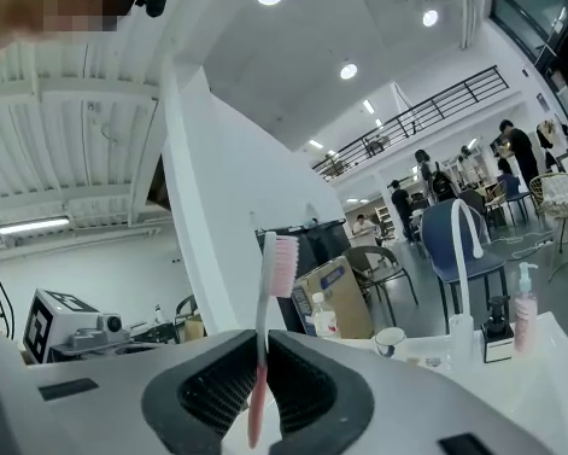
The point at (x=132, y=171) and the point at (x=358, y=179): which one is nearer to the camera?
[A] the point at (x=358, y=179)
[B] the point at (x=132, y=171)
B
The point at (x=264, y=108) and the point at (x=133, y=262): which one is nearer to the camera?
[A] the point at (x=264, y=108)
[B] the point at (x=133, y=262)
B
The point at (x=119, y=237) and the point at (x=298, y=124): which one is nearer to the camera?
[A] the point at (x=298, y=124)
[B] the point at (x=119, y=237)
B
Could you estimate how far the point at (x=194, y=185) is from the camera?
[A] 0.72 metres
[B] 1.23 metres
A
Taking depth into account, what's the distance between the point at (x=358, y=179) and the point at (x=264, y=108)?
[A] 7.48 metres
[B] 3.63 metres
B
